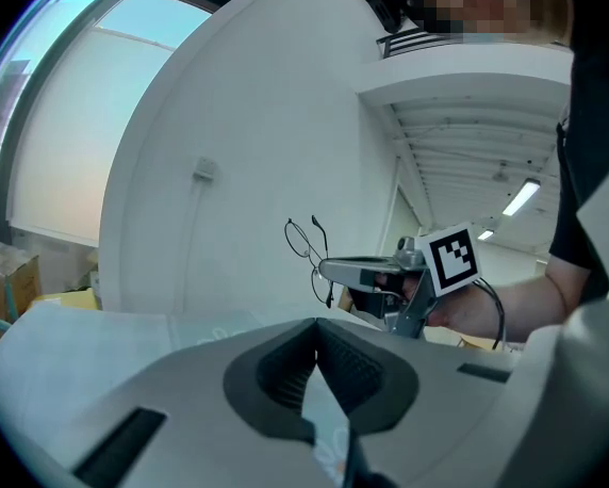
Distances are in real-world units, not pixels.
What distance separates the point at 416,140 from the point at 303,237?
1.928 m

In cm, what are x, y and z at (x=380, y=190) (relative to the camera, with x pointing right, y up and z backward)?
(85.3, 60.9, -164.2)

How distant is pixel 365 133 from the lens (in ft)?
4.030

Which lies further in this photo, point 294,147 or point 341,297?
point 341,297

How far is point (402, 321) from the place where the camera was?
177mm

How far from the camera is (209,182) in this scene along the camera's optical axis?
0.612 meters

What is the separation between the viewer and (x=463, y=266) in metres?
0.122

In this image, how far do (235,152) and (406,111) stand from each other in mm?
1835

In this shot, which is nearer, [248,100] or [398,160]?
[248,100]

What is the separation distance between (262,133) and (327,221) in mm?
707

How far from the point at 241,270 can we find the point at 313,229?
1.745 ft

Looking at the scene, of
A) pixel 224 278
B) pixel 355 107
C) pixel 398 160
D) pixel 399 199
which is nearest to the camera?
pixel 224 278

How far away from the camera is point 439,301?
148 mm

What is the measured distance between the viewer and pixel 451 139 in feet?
4.130

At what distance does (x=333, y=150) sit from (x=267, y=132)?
0.519 meters

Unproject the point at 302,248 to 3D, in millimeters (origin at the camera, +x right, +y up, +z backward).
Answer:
(-11, -32, -1061)

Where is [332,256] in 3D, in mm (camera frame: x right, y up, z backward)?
(231, -101, -1302)

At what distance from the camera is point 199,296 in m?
0.688

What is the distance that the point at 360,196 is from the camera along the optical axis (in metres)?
1.382

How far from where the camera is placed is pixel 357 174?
127.5 cm

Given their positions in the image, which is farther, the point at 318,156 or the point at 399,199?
the point at 399,199

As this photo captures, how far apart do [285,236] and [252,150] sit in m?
0.493

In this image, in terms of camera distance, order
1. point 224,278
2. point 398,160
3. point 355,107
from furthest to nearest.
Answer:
point 398,160
point 355,107
point 224,278
